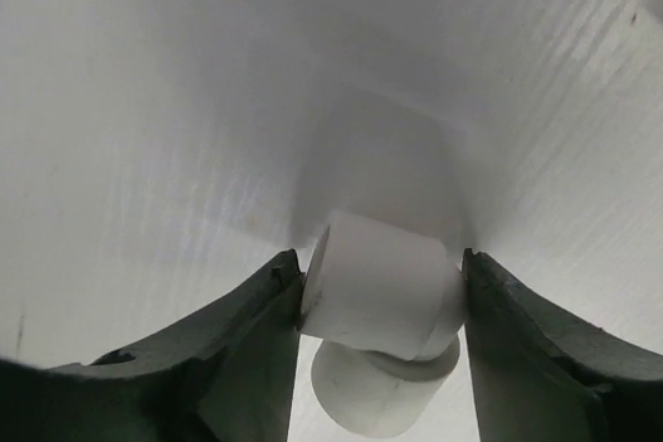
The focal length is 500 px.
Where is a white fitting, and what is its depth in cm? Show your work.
Position in the image: (375, 393)
Opposite edges: (315, 391), (439, 386)
Size in the image = √((439 − 315)² + (391 − 386)²) = 124 px
Physical size ≈ 3.6 cm
Depth = focal length × physical size ÷ size in the image = 500 × 3.6 ÷ 124 = 14.5 cm
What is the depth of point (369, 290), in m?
0.12
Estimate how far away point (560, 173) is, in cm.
13.4
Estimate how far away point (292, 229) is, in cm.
15.0
